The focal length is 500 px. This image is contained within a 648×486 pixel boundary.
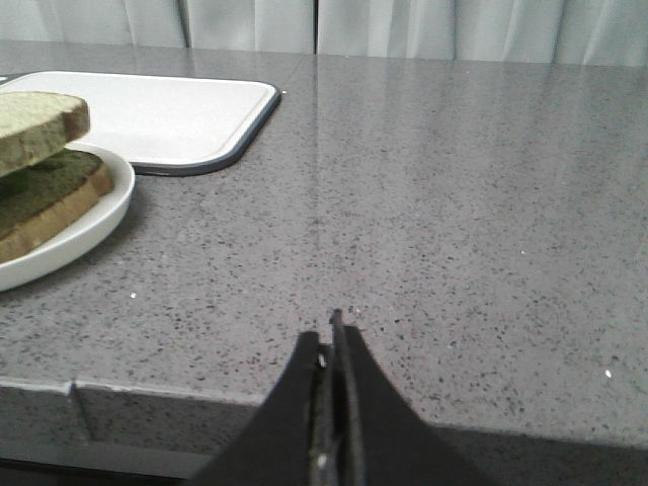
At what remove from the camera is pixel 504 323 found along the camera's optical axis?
24.4 centimetres

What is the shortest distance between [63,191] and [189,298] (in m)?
0.119

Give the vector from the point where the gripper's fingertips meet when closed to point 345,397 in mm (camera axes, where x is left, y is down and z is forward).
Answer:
(-1, -3, -30)

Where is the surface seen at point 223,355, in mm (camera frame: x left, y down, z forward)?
(44, 56, 224)

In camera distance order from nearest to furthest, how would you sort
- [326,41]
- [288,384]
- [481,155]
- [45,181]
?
[288,384], [45,181], [481,155], [326,41]

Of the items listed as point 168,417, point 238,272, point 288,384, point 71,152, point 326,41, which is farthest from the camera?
point 326,41

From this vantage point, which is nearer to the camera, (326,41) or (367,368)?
(367,368)

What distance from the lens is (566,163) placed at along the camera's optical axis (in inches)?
16.22

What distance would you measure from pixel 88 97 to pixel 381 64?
1.246 ft

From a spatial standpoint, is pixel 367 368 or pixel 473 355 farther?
pixel 473 355

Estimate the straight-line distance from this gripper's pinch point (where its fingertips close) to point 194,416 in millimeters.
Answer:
117

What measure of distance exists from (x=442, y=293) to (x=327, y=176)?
154mm

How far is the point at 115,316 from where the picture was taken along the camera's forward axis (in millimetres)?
245

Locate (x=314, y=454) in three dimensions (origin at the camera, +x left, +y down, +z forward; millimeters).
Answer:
(1, 31, 71)

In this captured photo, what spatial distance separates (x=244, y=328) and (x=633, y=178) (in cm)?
32.7

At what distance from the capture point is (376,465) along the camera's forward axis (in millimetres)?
64

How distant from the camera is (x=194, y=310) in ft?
0.818

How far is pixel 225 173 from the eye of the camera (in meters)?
0.386

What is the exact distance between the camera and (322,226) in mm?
321

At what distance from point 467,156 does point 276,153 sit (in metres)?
0.161

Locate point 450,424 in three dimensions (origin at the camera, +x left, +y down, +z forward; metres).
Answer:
(-0.050, 0.075, 0.195)

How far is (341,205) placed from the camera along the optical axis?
1.133 feet

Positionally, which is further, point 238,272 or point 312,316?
point 238,272

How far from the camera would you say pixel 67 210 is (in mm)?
305

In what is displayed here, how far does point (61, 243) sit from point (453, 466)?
24.9 centimetres

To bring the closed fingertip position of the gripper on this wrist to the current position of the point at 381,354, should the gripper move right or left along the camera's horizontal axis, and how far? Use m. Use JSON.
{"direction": "right", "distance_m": 0.024}

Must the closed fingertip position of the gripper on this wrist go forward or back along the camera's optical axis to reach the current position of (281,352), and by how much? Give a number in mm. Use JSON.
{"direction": "forward", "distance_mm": 109}
